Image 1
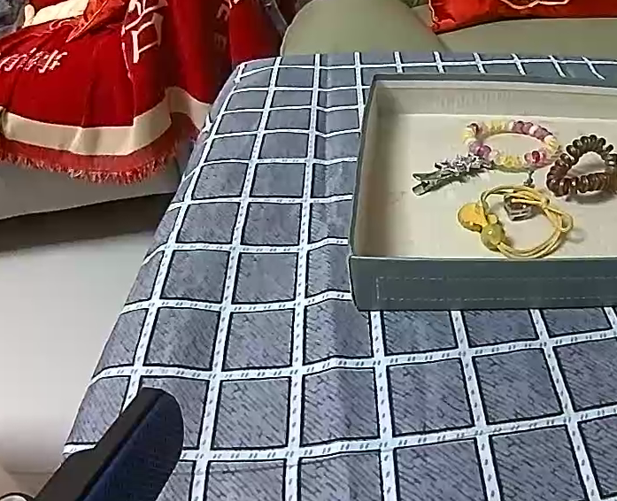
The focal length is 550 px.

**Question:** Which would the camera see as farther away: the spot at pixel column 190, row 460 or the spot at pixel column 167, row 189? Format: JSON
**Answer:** {"result": "spot at pixel column 167, row 189"}

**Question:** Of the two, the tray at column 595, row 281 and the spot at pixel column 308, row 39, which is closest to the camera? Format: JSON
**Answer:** {"result": "tray at column 595, row 281"}

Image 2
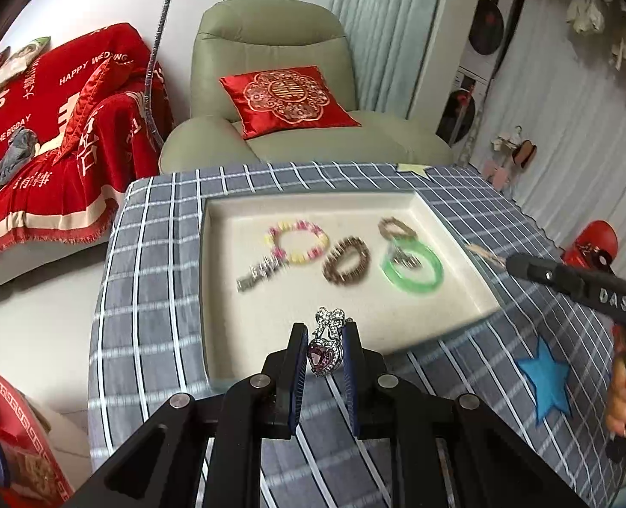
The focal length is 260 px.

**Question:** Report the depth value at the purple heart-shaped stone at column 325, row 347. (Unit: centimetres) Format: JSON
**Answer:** {"result_cm": 12.5}

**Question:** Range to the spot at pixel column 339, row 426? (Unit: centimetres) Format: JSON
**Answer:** {"result_cm": 16.6}

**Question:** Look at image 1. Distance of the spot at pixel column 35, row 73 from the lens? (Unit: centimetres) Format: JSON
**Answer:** {"result_cm": 93.7}

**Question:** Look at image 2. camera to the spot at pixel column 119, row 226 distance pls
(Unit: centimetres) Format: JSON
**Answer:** {"result_cm": 27.3}

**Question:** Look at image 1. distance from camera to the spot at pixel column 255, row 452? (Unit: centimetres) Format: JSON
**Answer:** {"result_cm": 21.7}

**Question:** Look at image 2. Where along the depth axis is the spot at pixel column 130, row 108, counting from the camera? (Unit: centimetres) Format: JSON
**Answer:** {"result_cm": 53.4}

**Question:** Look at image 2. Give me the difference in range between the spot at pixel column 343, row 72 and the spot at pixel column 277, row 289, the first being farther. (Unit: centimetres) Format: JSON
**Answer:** {"result_cm": 82.5}

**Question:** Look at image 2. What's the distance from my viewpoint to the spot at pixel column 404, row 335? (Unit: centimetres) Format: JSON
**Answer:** {"result_cm": 22.7}

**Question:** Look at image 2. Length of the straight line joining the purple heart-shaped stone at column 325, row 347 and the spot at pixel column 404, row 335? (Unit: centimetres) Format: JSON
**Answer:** {"result_cm": 13.2}

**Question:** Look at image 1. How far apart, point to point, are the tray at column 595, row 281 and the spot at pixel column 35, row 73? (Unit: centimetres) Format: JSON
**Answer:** {"result_cm": 104.1}

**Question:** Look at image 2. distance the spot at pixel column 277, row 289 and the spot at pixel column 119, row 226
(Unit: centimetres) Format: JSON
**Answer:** {"result_cm": 23.0}

